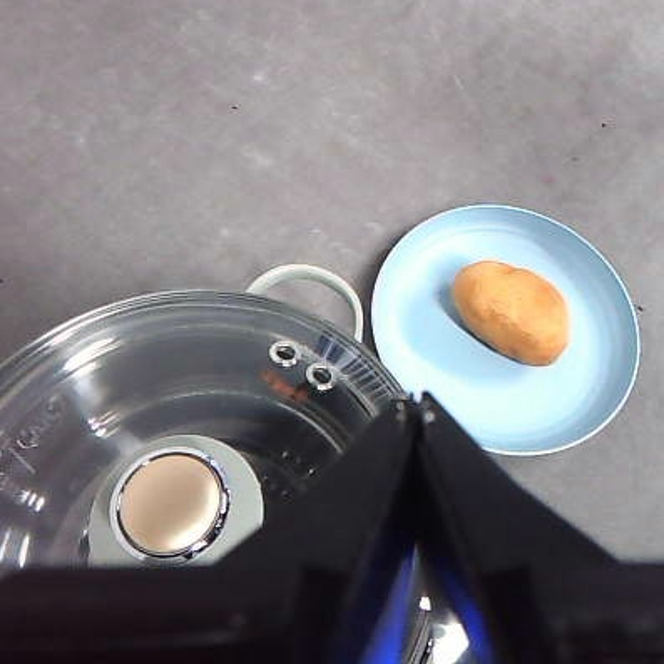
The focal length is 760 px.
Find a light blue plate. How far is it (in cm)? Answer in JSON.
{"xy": [519, 408], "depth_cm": 54.8}
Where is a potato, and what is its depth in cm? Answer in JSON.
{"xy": [510, 308], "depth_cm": 52.6}
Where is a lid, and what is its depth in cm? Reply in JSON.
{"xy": [69, 442], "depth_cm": 38.4}
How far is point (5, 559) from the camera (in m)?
0.368
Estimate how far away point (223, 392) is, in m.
0.413
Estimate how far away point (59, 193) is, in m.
0.583
